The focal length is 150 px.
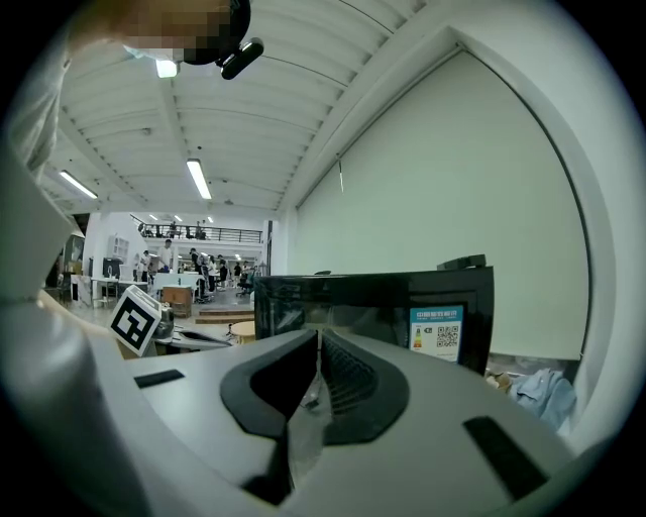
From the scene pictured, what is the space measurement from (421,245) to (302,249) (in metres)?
2.128

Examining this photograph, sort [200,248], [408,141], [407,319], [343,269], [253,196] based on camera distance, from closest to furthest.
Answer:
[407,319], [408,141], [343,269], [253,196], [200,248]

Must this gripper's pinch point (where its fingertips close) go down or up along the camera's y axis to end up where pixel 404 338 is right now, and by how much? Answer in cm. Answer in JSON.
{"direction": "down", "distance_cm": 5.6}

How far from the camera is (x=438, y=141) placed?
720 mm

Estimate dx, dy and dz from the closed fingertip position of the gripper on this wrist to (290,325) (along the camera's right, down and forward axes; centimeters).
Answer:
(-5.0, 6.5, 13.9)

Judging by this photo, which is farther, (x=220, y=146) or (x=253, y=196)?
(x=253, y=196)

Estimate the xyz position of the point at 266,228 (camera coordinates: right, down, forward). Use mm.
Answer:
(-1580, -781, 4107)

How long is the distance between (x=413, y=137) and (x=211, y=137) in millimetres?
2398

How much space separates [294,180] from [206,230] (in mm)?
3423

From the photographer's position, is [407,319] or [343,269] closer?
[407,319]

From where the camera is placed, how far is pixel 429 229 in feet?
2.762

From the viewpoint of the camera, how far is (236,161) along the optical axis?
203.4 cm

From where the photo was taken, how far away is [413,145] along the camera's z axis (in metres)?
0.891

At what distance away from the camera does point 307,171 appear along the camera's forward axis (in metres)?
2.116

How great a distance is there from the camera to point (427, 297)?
0.168 meters

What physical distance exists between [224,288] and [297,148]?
178.79 inches

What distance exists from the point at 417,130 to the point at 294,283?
4.487 ft

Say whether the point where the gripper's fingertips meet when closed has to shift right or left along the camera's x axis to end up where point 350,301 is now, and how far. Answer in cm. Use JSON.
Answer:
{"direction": "right", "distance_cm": 4.6}

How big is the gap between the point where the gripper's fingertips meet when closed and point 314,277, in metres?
0.131

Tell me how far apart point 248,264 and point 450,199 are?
4.828 meters

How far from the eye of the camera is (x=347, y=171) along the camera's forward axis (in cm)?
163.3

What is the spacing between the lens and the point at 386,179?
1146mm

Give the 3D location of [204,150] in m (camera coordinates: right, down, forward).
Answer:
(-1.776, -1.579, 1.666)

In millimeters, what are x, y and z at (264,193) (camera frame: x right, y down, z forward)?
(-1252, -1357, 3031)

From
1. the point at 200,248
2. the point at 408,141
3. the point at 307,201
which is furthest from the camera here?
the point at 200,248

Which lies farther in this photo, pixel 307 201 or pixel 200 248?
pixel 200 248

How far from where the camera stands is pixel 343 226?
1.680 metres
